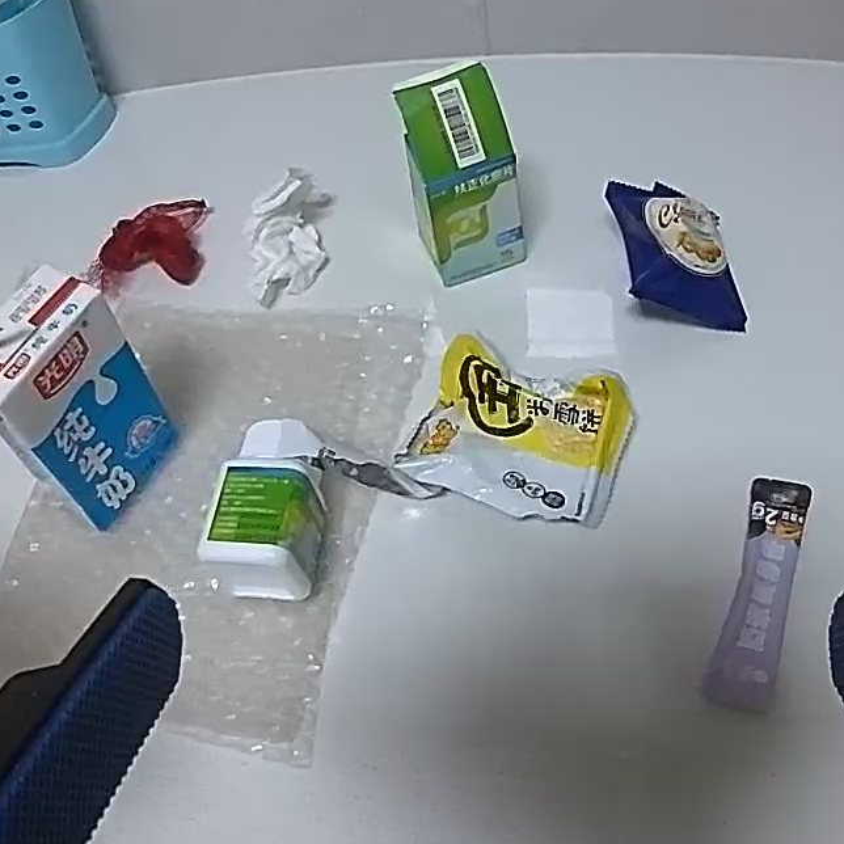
How far away does the yellow snack wrapper @ x=527, y=433 sit from the point where this was shot? Spell it out.
fourteen inches
From where the camera stands, is the milk carton or the green box closer?
the milk carton
Would a ruler show the green box as wider than 4 inches? Write 1 for yes and 0 for no.
0
whats closer to the camera the purple sachet or the bubble wrap sheet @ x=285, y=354
the purple sachet
Between the white pill bottle and the blue wrapper @ x=678, y=256, which is nearer the lens?
the white pill bottle
